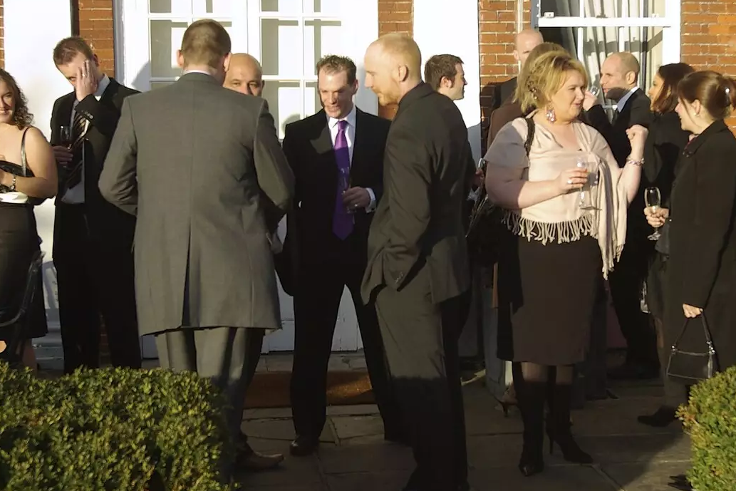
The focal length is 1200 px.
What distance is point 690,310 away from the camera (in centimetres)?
532

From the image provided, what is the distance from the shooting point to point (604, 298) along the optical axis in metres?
6.15

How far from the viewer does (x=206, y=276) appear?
180 inches

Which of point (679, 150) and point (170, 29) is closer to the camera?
point (679, 150)

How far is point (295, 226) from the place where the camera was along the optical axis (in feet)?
19.0

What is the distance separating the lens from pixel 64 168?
6311mm

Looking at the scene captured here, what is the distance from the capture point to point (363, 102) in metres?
7.93

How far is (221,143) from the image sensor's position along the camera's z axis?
454 centimetres

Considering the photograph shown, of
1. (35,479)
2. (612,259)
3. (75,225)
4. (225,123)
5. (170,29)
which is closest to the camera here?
(35,479)

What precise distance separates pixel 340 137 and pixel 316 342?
3.33 feet

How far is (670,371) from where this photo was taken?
5.53m

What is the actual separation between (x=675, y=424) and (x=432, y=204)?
2347 mm

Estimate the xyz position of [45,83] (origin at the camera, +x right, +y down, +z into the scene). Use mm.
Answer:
(-2029, -1022, 7634)

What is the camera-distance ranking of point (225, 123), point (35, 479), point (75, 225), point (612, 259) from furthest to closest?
point (75, 225) → point (612, 259) → point (225, 123) → point (35, 479)

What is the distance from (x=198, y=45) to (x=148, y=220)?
698mm

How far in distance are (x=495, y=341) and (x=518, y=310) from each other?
1.55 meters

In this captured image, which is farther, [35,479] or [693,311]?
[693,311]

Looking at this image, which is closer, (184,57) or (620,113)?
(184,57)

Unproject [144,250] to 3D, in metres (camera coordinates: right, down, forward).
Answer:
(-0.85, 0.02, 4.63)

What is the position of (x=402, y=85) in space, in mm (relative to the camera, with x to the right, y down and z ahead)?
(146, -669, 4997)

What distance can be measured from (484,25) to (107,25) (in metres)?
2.46

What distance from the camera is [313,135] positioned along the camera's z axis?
5.84 metres

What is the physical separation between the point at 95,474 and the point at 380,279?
1.96 metres
